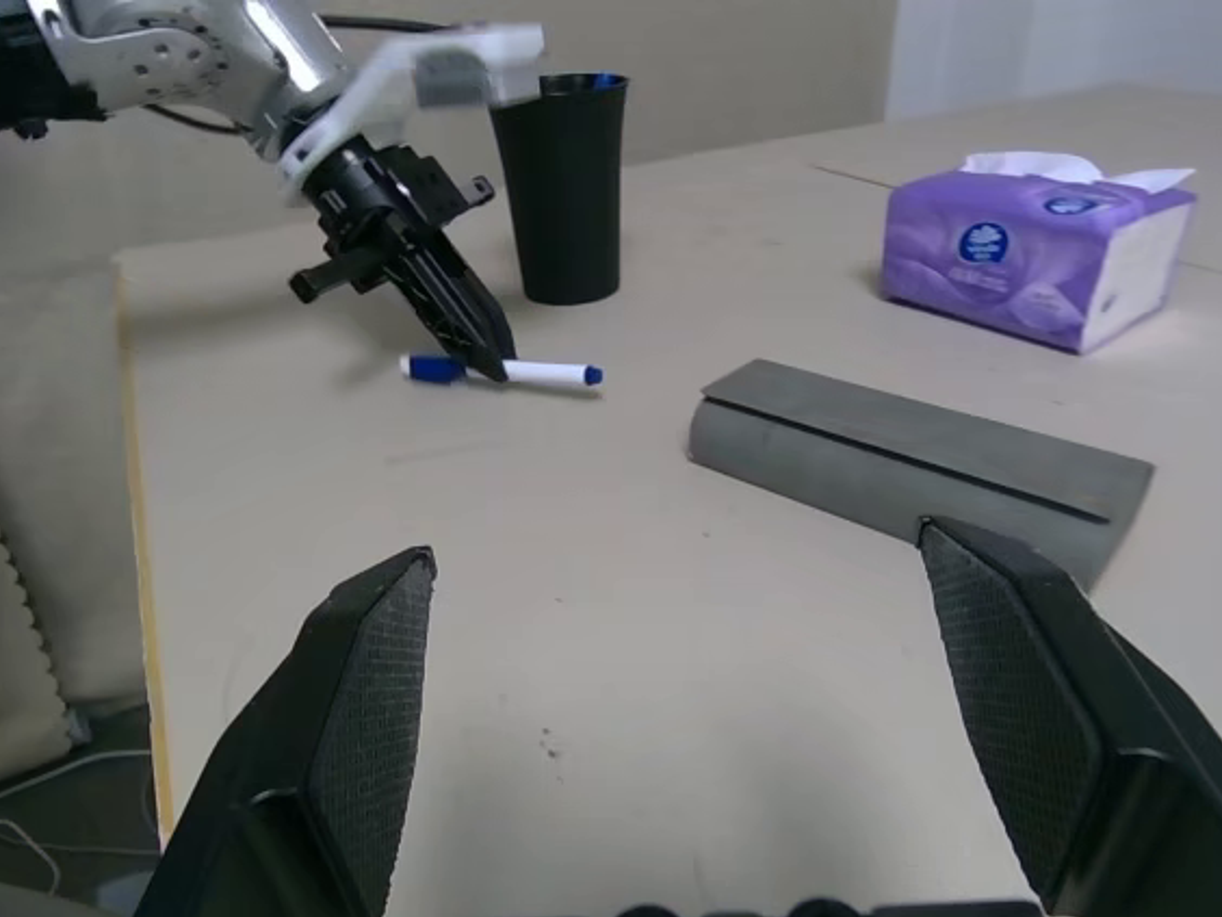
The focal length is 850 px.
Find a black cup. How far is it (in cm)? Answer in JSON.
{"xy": [560, 185], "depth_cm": 47.0}
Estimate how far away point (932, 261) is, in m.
0.452
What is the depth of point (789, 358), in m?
0.430
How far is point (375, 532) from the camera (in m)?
0.324
